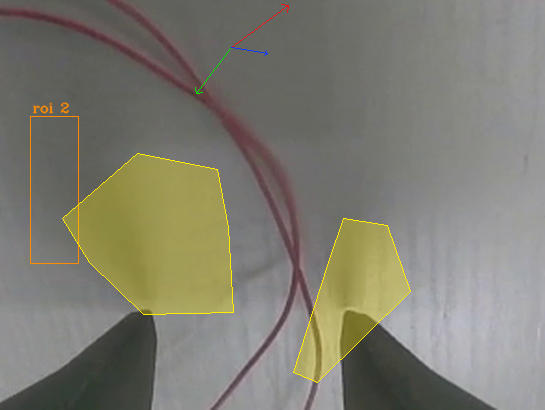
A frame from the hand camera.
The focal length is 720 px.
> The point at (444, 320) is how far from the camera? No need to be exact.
156 millimeters, roughly.
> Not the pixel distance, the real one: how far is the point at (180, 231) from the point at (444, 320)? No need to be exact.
About 60 millimeters.
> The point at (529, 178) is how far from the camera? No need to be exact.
Close to 139 millimeters.
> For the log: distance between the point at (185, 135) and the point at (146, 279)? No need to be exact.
Looks like 35 millimeters.
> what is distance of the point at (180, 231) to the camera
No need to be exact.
That's 145 millimeters.
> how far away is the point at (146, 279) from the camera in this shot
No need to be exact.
Maybe 151 millimeters.
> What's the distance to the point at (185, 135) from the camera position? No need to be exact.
Around 135 millimeters.
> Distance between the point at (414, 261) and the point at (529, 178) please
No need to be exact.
Straight line: 27 millimeters.
